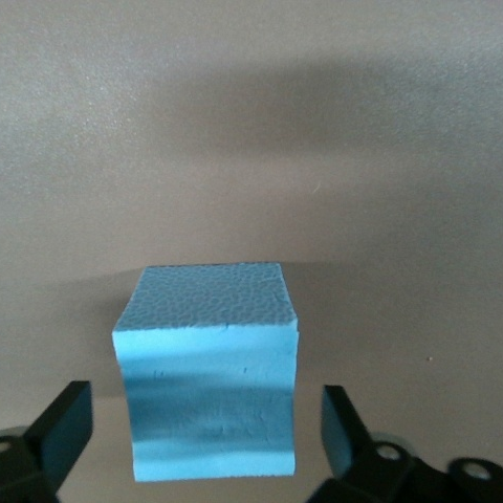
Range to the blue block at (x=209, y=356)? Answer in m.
0.121 m
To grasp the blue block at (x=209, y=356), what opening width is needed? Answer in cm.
5.3 cm
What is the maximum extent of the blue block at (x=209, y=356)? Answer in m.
0.077 m
